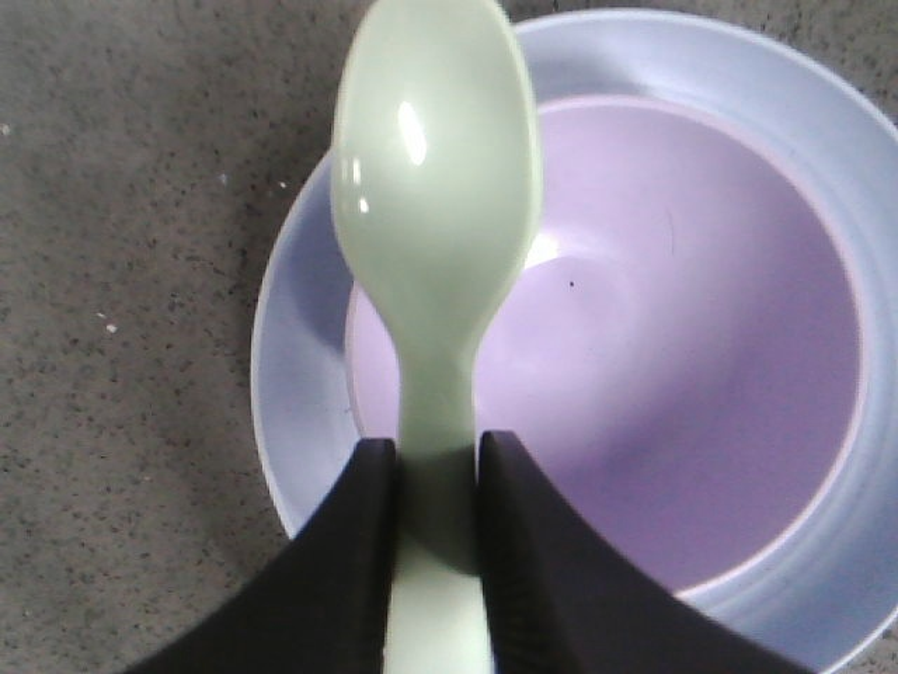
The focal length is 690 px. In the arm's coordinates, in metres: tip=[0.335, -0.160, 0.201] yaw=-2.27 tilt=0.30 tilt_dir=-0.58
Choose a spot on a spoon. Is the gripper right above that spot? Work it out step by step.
Spoon: at (438, 167)
Spot straight below the gripper: (438, 482)
Error right in the image ~ 0.000 m
Error up in the image ~ 0.053 m
Image right, in the arm's axes = (cos(yaw), sin(yaw)) = (cos(-2.27), sin(-2.27)) = (-0.644, -0.765)
Image up, in the arm's axes = (-sin(yaw), cos(yaw)) = (0.765, -0.644)
Move = error right * image right + error up * image up = 0.000 * (-0.644, -0.765) + 0.053 * (0.765, -0.644) = (0.041, -0.034) m
Goal = tip + move = (0.335, -0.160) + (0.041, -0.034) = (0.376, -0.194) m
Distance to move = sqrt(0.041**2 + (-0.034)**2) = 0.053 m
Lined up (within 0.02 m)? 0.053 >= 0.02, so no
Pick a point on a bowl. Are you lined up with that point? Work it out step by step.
Bowl: at (796, 298)
Spot straight below the gripper: (438, 482)
Error right in the image ~ 0.096 m
Error up in the image ~ 0.029 m
Image right, in the arm's axes = (cos(yaw), sin(yaw)) = (cos(-2.27), sin(-2.27)) = (-0.644, -0.765)
Image up, in the arm's axes = (-sin(yaw), cos(yaw)) = (0.765, -0.644)
Move = error right * image right + error up * image up = 0.096 * (-0.644, -0.765) + 0.029 * (0.765, -0.644) = (-0.040, -0.092) m
Goal = tip + move = (0.335, -0.160) + (-0.040, -0.092) = (0.295, -0.252) m
Distance to move = sqrt((-0.040)**2 + (-0.092)**2) = 0.100 m
Lined up (within 0.02 m)? 0.100 >= 0.02, so no
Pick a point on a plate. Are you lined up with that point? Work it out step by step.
Plate: at (818, 597)
Spot straight below the gripper: (438, 482)
Error right in the image ~ 0.121 m
Error up in the image ~ -0.069 m
Image right, in the arm's axes = (cos(yaw), sin(yaw)) = (cos(-2.27), sin(-2.27)) = (-0.644, -0.765)
Image up, in the arm's axes = (-sin(yaw), cos(yaw)) = (0.765, -0.644)
Move = error right * image right + error up * image up = 0.121 * (-0.644, -0.765) + (-0.069) * (0.765, -0.644) = (-0.131, -0.048) m
Goal = tip + move = (0.335, -0.160) + (-0.131, -0.048) = (0.204, -0.208) m
Distance to move = sqrt((-0.131)**2 + (-0.048)**2) = 0.140 m
Lined up (within 0.02 m)? 0.140 >= 0.02, so no
